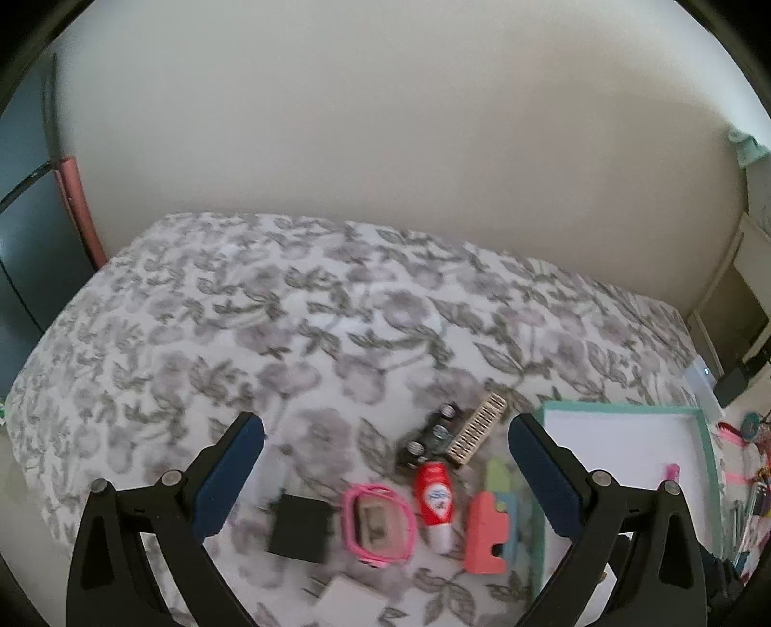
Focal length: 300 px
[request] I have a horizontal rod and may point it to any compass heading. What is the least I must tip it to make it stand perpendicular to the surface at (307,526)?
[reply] 86°
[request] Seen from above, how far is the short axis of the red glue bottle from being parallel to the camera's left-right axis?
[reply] 4°
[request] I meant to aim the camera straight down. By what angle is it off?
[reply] 45°
